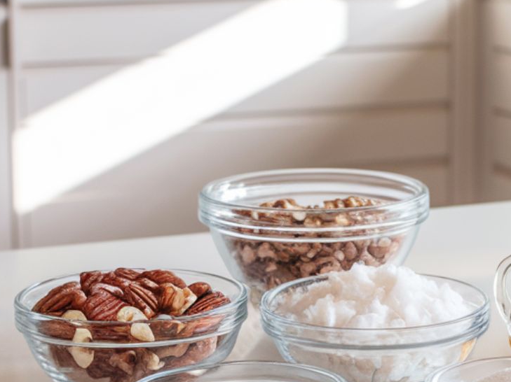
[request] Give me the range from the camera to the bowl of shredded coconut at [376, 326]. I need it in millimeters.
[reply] 1159 millimetres.
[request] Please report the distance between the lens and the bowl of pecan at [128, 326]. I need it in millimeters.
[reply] 1134 millimetres.
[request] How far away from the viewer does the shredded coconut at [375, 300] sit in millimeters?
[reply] 1173 millimetres.
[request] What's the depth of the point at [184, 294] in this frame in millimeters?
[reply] 1184 millimetres.
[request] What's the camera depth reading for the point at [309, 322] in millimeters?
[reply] 1173 millimetres.
